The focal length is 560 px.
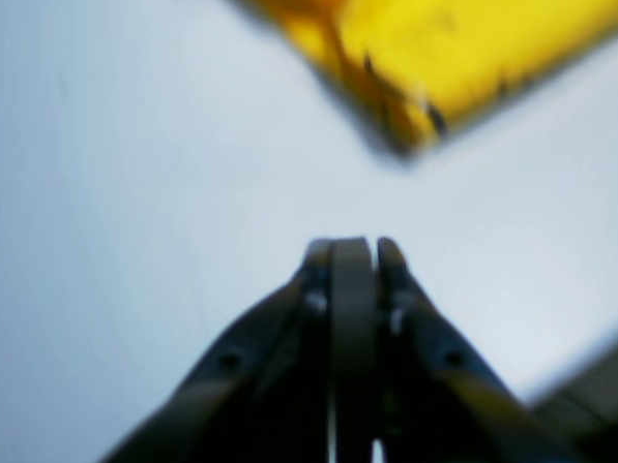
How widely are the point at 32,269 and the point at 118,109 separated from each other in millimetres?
76

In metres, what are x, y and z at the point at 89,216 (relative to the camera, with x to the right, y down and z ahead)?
(-0.083, -0.005, 0.223)

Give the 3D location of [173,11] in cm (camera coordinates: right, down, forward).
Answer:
(-6.1, -9.9, 27.1)

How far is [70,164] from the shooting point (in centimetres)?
23.5

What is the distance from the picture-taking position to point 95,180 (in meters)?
0.230

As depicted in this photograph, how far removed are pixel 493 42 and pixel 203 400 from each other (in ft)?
0.675

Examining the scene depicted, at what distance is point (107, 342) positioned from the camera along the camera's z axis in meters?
0.200

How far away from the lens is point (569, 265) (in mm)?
201

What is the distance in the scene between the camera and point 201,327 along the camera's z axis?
0.657 feet

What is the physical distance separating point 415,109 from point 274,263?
0.264 ft

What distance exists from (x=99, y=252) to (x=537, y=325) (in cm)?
16.3

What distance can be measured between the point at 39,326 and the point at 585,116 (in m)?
0.225

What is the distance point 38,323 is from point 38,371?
0.058 ft

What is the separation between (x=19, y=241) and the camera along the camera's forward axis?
221 mm

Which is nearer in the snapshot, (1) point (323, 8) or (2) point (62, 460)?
(2) point (62, 460)

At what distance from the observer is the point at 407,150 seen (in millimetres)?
229

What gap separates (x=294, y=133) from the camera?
0.235 meters

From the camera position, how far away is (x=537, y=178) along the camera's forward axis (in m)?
0.218

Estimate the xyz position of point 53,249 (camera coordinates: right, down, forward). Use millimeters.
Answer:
(-95, 7, 218)
